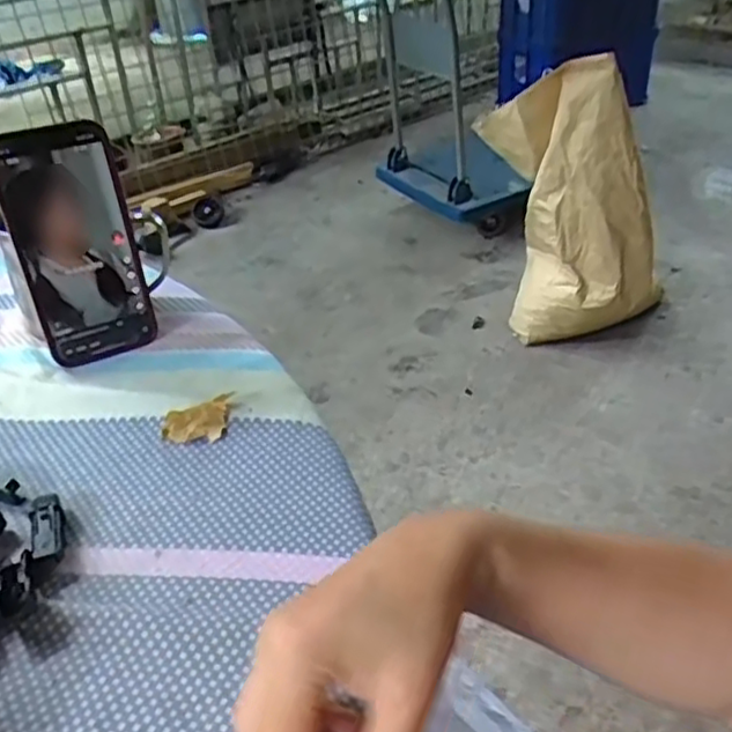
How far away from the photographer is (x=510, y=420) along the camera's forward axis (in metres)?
1.744

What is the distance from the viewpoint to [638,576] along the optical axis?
34.5cm

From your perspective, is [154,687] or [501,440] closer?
[154,687]

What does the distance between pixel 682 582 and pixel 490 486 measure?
3.995 feet

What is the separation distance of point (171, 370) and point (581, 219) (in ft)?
4.527

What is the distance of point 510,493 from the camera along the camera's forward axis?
1549 mm

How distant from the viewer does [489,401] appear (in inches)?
70.63

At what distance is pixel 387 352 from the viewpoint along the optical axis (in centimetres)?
204.1

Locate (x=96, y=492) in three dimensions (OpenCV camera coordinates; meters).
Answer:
(-0.157, 0.073, 0.446)

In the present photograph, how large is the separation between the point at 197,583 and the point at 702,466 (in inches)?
56.37

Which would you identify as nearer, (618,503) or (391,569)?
(391,569)

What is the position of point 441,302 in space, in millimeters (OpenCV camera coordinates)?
(217, -183, 2200)

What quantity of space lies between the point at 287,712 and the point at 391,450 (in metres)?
1.381

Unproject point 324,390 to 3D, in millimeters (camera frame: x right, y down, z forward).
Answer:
(-104, 61, 1903)

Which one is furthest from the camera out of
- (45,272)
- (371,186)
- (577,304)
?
(371,186)

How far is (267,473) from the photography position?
45.4 cm

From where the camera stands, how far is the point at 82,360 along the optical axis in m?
0.556

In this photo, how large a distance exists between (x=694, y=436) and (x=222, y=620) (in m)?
1.543

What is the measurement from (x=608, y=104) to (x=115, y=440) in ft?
4.771

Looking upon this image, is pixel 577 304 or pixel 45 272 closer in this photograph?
pixel 45 272

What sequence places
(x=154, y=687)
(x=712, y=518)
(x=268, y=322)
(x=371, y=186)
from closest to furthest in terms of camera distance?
1. (x=154, y=687)
2. (x=712, y=518)
3. (x=268, y=322)
4. (x=371, y=186)

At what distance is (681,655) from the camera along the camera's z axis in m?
0.345

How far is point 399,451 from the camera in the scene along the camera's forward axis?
1.637m
